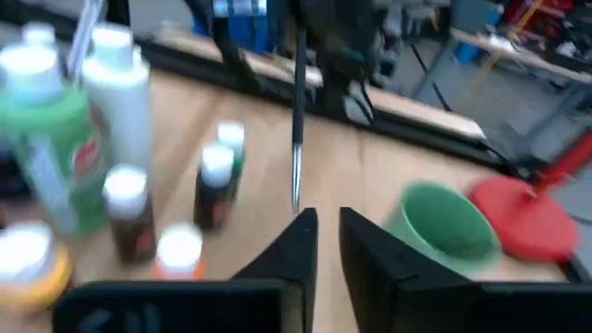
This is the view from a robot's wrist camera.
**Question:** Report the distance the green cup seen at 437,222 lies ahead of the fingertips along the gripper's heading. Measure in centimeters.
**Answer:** 14.6 centimeters.

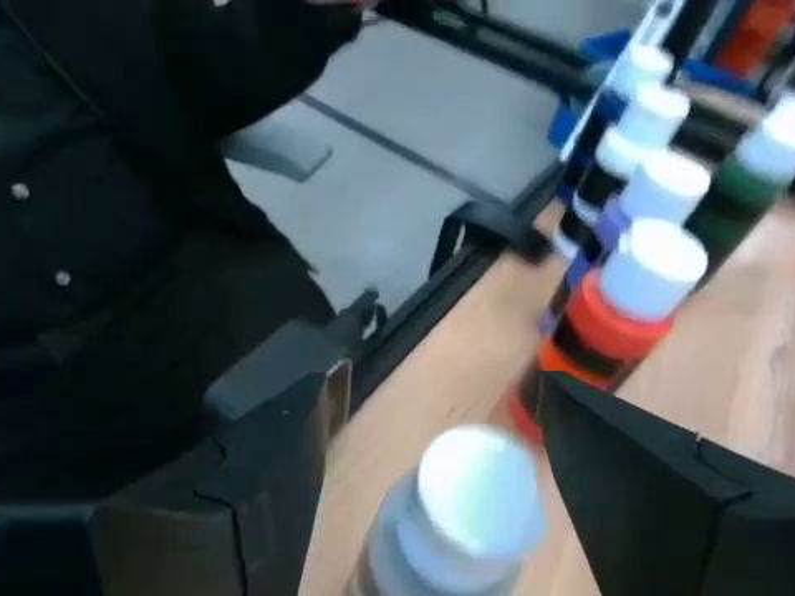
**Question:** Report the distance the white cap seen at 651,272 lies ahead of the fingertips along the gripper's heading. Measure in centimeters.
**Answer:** 6.1 centimeters.

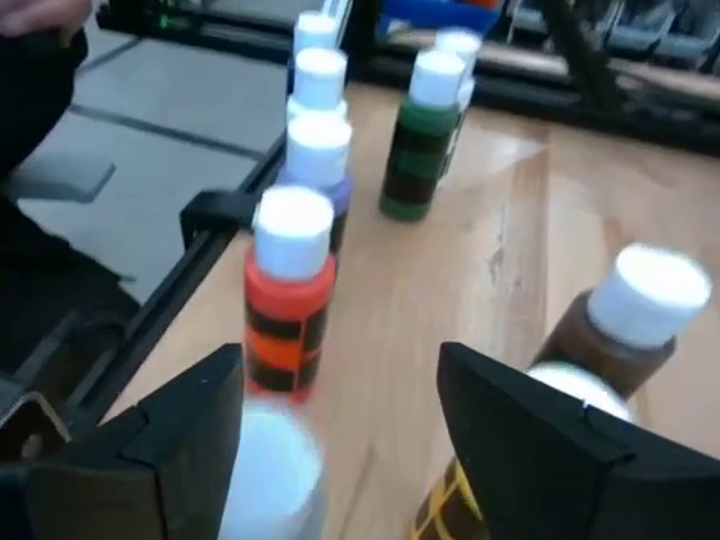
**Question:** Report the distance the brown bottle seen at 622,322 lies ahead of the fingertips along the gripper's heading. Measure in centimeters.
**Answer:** 4.5 centimeters.

